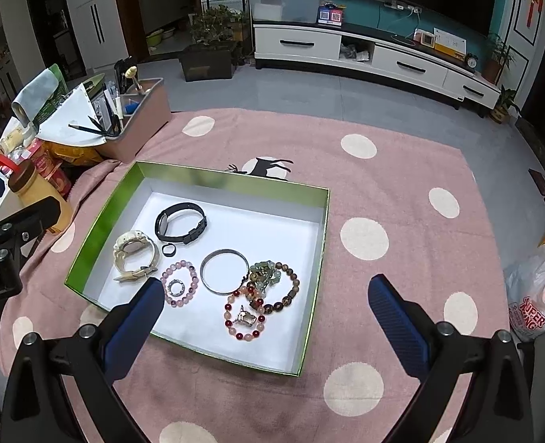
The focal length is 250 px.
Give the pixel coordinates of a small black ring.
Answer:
(168, 250)

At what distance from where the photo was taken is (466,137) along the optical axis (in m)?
1.230

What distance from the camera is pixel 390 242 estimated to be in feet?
1.056

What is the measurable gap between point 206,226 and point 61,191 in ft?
1.121

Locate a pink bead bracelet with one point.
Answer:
(180, 282)

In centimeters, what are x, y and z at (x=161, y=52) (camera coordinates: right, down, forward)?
(-123.5, -186.6, 204.2)

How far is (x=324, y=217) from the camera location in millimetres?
267

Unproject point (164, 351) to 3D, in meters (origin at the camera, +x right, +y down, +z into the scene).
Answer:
(-0.126, 0.156, 0.241)

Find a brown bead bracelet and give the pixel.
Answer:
(285,288)

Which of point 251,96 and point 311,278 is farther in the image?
point 251,96

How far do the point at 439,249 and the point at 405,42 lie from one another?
5.492 feet

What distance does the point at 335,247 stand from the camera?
32.0 centimetres

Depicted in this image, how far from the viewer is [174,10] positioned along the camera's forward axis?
2.215 meters

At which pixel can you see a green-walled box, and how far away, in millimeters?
(84,252), 236 millimeters

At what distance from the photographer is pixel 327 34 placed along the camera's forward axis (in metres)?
1.243

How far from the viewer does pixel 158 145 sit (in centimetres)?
43.3

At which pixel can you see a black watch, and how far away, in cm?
(180,222), 33.8 cm

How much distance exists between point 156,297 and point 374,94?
5.784 ft

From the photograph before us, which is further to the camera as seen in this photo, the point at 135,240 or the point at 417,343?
the point at 135,240

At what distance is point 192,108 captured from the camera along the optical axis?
1.300m

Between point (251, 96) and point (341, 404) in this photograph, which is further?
point (251, 96)

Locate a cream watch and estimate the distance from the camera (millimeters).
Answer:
[134, 252], 308 millimeters

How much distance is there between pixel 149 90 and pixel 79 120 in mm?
163
